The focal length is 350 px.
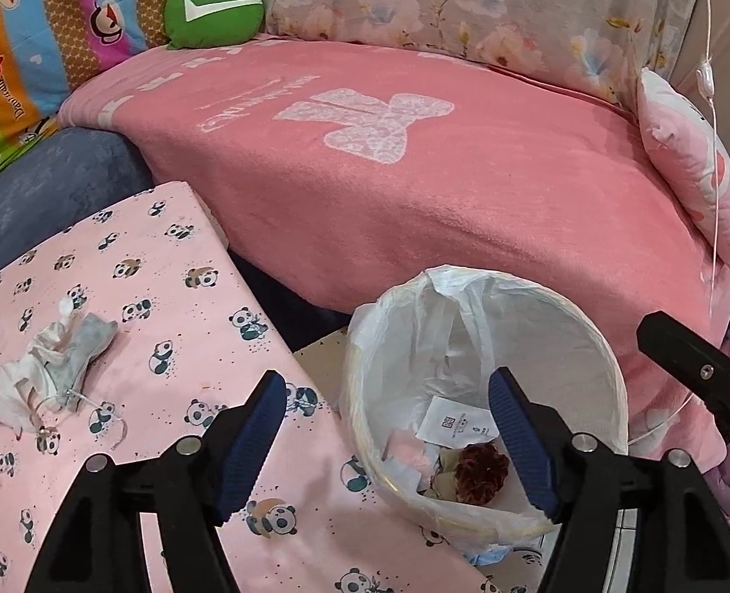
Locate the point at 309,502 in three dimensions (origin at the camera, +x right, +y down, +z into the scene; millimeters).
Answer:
(-39, 136, 204)

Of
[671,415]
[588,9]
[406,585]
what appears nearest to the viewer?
[406,585]

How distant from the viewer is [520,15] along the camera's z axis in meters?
0.59

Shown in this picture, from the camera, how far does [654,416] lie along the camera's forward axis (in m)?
0.34

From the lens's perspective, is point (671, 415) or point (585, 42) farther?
point (585, 42)

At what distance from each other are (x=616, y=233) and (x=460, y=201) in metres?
0.21

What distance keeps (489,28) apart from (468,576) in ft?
3.35

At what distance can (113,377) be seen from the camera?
24.4 cm

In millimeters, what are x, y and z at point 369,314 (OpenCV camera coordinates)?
(3, 14, 280)

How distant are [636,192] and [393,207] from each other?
0.40 meters

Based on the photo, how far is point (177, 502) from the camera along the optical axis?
0.194 feet

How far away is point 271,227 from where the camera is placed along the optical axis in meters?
0.49

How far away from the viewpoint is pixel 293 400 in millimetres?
250

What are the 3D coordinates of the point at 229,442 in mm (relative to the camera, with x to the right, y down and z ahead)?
(-35, 38, 81)

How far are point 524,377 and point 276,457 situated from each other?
0.973 ft

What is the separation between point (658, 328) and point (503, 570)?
0.35 m

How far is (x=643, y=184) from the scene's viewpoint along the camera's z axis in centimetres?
43.2

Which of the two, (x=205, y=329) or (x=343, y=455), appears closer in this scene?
(x=343, y=455)

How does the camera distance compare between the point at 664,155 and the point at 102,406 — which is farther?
the point at 664,155

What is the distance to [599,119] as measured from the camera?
0.60 metres

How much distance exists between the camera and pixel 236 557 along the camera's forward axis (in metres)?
0.17

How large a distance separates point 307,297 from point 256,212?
5.83 inches

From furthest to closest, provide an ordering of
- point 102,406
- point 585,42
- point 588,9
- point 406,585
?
point 585,42
point 588,9
point 102,406
point 406,585
